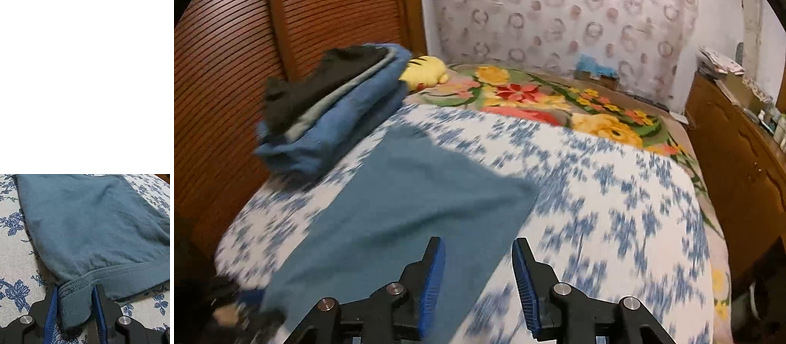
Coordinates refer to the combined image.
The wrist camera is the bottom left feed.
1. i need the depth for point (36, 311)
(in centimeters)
8.6cm.
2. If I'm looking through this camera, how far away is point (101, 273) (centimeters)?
13.7cm.
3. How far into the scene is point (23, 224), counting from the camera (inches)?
7.3in.
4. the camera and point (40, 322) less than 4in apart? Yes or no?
Yes.
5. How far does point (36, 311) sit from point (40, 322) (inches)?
0.4in.
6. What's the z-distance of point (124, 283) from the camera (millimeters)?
142mm.
